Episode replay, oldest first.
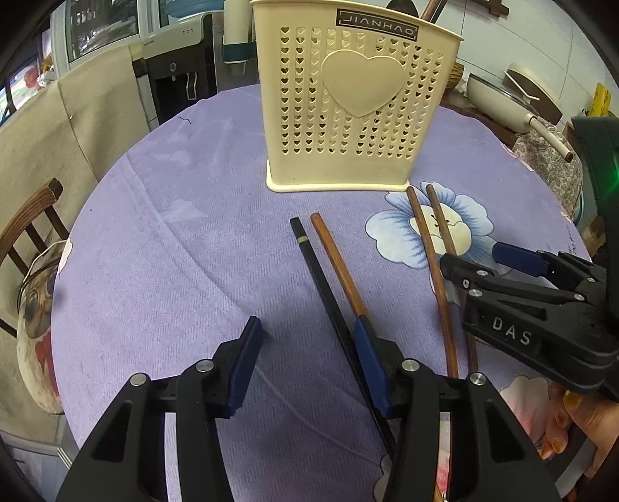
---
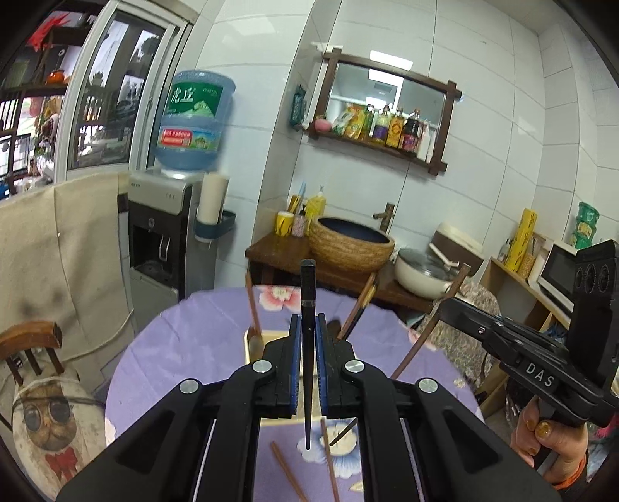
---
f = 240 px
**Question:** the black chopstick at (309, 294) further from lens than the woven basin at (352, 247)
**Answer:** No

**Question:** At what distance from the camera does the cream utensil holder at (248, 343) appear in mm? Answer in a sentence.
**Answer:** Relative to the camera, the cream utensil holder at (248, 343) sits at a depth of 272 millimetres.

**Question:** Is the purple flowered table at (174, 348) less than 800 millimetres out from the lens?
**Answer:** Yes

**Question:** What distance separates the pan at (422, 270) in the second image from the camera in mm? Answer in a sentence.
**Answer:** As far as I can tell, the pan at (422, 270) in the second image is 819 millimetres from the camera.

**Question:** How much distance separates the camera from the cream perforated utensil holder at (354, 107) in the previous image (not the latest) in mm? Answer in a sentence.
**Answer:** Looking through the camera, the cream perforated utensil holder at (354, 107) in the previous image (not the latest) is about 135 millimetres away.

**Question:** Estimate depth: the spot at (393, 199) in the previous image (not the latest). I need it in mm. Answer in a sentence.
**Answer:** Measured from the camera, the spot at (393, 199) in the previous image (not the latest) is 194 millimetres away.

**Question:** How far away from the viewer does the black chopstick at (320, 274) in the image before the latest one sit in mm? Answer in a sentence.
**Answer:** The black chopstick at (320, 274) in the image before the latest one sits 144 millimetres from the camera.

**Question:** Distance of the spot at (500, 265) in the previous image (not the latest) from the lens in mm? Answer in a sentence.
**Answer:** The z-distance from the camera to the spot at (500, 265) in the previous image (not the latest) is 157 millimetres.

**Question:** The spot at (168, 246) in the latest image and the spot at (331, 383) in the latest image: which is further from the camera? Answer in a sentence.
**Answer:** Comparing how far the spot at (168, 246) in the latest image and the spot at (331, 383) in the latest image are from the camera, the farther is the spot at (168, 246) in the latest image.

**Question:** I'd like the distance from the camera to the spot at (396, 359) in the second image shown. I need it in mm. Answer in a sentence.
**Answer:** As far as I can tell, the spot at (396, 359) in the second image shown is 507 millimetres from the camera.

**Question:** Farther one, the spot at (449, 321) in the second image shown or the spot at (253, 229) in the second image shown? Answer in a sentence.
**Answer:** For the spot at (449, 321) in the second image shown versus the spot at (253, 229) in the second image shown, the deeper object is the spot at (253, 229) in the second image shown.

